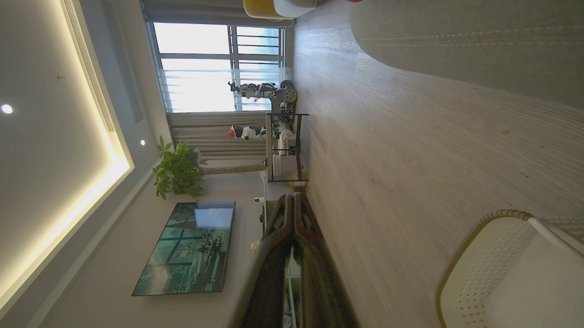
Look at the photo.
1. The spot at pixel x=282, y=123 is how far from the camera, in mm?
3771
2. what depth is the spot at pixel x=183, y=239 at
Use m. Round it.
2.57
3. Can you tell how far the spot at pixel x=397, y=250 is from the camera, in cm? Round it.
87
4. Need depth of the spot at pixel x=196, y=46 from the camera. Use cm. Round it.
363
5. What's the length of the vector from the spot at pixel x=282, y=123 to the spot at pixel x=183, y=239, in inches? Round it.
88
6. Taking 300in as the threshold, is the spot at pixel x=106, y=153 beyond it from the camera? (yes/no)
no
